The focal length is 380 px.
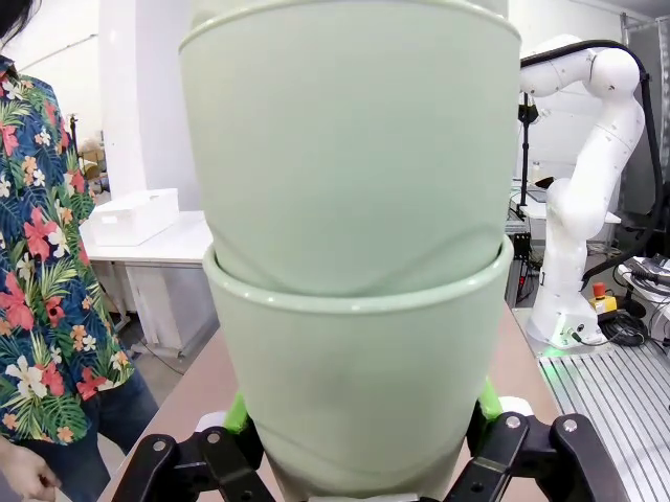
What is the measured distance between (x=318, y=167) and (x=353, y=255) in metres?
0.017

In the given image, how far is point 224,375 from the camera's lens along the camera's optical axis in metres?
0.601

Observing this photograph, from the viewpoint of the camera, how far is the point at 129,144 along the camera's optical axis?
1671mm

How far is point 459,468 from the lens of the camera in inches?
15.99

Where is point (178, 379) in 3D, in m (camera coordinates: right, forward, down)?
(-0.893, 1.940, 0.679)

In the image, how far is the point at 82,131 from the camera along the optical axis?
8.273ft

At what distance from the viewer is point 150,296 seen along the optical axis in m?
2.082

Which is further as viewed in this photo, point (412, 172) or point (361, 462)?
point (361, 462)

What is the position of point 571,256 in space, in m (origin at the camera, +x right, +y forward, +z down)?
(0.538, 0.761, -0.004)

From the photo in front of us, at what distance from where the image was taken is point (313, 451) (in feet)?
0.292

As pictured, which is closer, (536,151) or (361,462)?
(361,462)

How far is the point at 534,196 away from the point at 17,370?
2.594m

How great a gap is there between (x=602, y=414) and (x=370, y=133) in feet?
2.740

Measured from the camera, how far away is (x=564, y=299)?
0.806 m

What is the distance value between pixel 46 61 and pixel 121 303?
7.511 ft

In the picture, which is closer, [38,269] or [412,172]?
[412,172]

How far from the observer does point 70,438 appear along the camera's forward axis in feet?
1.415
